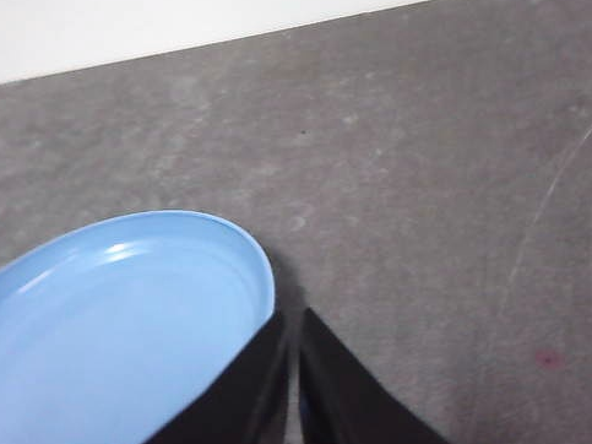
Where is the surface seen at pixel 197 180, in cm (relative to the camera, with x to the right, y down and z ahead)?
(-7.8, -3.3, 43.9)

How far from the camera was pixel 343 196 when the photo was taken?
376 millimetres

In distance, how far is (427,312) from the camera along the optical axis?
10.95 inches

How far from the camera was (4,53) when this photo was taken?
766 millimetres

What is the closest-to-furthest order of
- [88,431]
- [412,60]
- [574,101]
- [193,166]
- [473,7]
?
1. [88,431]
2. [574,101]
3. [193,166]
4. [412,60]
5. [473,7]

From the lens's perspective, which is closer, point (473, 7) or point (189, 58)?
point (473, 7)

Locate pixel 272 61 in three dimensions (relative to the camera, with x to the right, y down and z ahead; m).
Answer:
(-0.026, -0.182, 0.620)

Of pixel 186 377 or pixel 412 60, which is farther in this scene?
pixel 412 60

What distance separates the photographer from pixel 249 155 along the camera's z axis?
1.491ft

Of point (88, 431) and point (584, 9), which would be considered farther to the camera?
point (584, 9)

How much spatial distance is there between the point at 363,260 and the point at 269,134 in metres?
0.20

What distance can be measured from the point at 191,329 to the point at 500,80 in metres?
0.33

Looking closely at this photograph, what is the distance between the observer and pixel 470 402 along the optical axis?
234 mm

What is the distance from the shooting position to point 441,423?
0.23m

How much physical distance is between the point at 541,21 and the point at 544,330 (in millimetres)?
396

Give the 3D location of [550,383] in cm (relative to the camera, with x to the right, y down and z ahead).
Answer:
(10.5, 6.6, 23.3)

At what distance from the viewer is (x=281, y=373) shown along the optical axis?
102mm

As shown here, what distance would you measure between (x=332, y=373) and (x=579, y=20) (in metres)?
0.55

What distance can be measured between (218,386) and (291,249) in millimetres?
255

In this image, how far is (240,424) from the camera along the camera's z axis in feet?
0.26

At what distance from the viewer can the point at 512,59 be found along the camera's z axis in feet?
1.59

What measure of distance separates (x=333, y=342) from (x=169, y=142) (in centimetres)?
43.4

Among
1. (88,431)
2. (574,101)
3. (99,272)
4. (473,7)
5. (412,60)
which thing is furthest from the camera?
(473,7)
